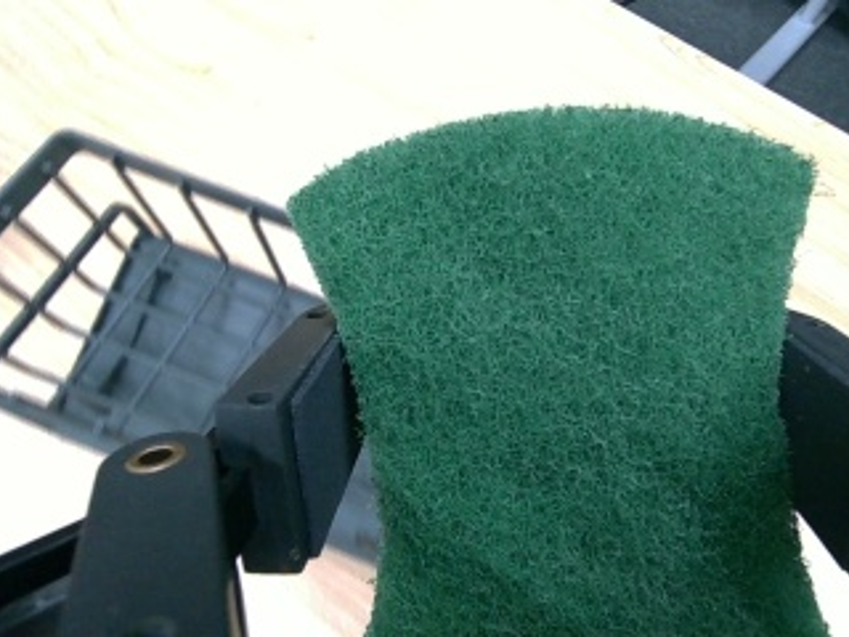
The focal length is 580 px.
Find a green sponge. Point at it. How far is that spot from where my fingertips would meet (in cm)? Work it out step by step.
Where the fingertips would meet: at (551, 351), depth ≈ 11.2 cm
Green sponge: at (547, 245), depth ≈ 7.2 cm
Forward = object depth − fingertip depth = 7.2 − 11.2 = -4.0 cm
Right of the fingertips ≈ -0.4 cm
Down from the fingertips ≈ -1.6 cm
Distance = √(forward² + right² + down²) = √((-4.0)² + (-0.4)² + (-1.6)²) = 4.3 cm
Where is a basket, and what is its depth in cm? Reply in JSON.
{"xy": [128, 280], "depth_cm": 25.0}
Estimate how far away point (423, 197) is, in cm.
7.2
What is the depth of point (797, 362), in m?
0.080
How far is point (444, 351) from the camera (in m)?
0.073
